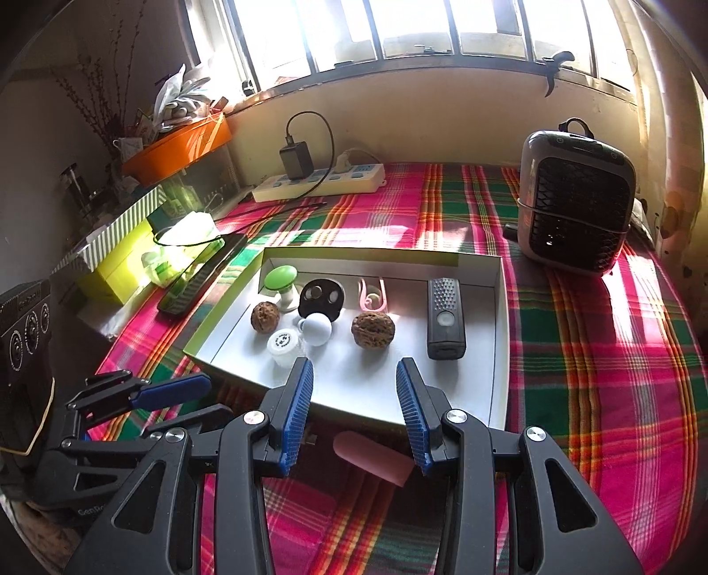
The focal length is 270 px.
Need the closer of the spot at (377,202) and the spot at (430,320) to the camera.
the spot at (430,320)

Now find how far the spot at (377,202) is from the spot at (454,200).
4.4 inches

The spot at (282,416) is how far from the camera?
3.1 inches

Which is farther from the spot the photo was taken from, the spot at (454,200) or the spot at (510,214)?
the spot at (454,200)

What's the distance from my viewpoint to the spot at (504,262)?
9.6 inches

